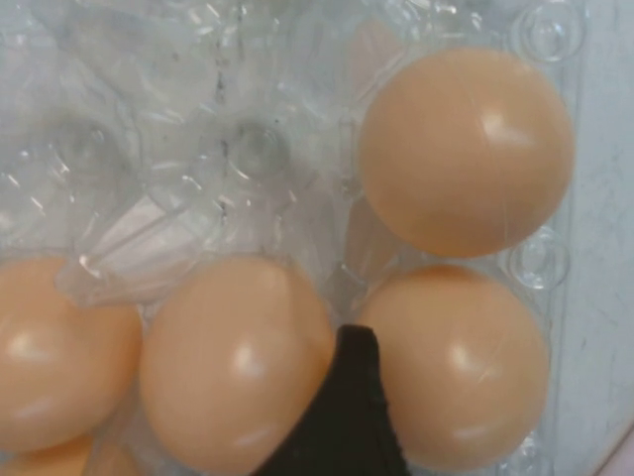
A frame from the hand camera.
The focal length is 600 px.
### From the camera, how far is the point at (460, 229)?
Roughly 11.4 centimeters from the viewpoint.

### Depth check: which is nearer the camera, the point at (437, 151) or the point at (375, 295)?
Pretty sure it's the point at (437, 151).

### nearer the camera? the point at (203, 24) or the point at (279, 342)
I'd say the point at (279, 342).

